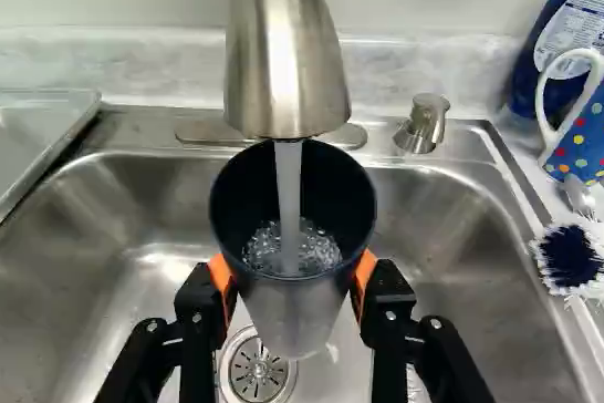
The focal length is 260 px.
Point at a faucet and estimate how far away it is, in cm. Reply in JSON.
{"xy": [283, 49], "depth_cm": 9.5}
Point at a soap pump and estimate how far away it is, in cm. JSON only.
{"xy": [424, 124], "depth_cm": 31.7}
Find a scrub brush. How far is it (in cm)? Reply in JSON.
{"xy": [579, 256], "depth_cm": 20.4}
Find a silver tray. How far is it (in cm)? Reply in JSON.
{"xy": [10, 153], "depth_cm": 34.6}
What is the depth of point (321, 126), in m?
0.10
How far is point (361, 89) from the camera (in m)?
0.39
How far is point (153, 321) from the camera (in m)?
0.12
